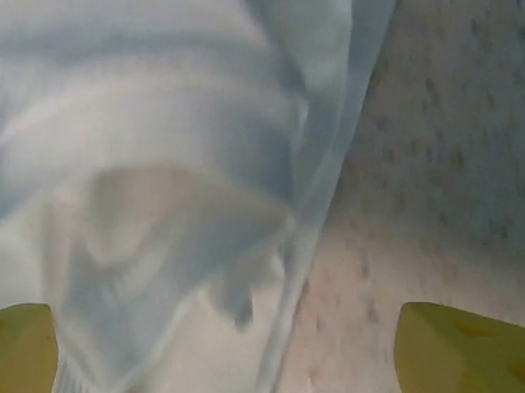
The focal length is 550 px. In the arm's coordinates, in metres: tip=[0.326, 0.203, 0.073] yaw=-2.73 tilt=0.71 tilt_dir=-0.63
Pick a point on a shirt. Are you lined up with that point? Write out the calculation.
Shirt: pixel (130, 80)
Where the gripper would land, going straight down: (312, 283)
Gap right in the picture ≈ -0.033 m
Gap up in the picture ≈ 0.052 m
Picture right, in the arm's axes = (cos(yaw), sin(yaw)) = (cos(-2.73), sin(-2.73)) = (-0.916, -0.400)
Picture up, in the arm's axes = (-sin(yaw), cos(yaw)) = (0.400, -0.916)
Move = gap right * picture right + gap up * picture up = -0.033 * (-0.916, -0.400) + 0.052 * (0.400, -0.916) = (0.051, -0.034) m
New position = tip + move = (0.326, 0.203) + (0.051, -0.034) = (0.377, 0.169) m
Distance to move = sqrt(0.051^2 + (-0.034)^2) = 0.061 m
Lined up (within 0.02 m)? 0.061 >= 0.02, so no
